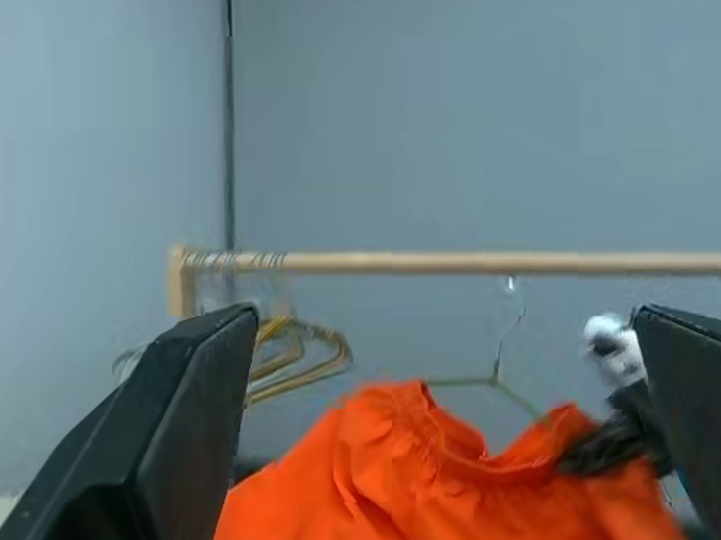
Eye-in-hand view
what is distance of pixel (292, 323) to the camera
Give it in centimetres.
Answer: approximately 74.5 cm
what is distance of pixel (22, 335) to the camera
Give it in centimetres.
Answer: approximately 82.1 cm
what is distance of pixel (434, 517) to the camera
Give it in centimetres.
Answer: approximately 34.1 cm
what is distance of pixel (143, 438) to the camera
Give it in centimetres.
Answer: approximately 6.5 cm
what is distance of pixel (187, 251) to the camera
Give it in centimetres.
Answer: approximately 74.2 cm
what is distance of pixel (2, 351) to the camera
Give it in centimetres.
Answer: approximately 78.5 cm
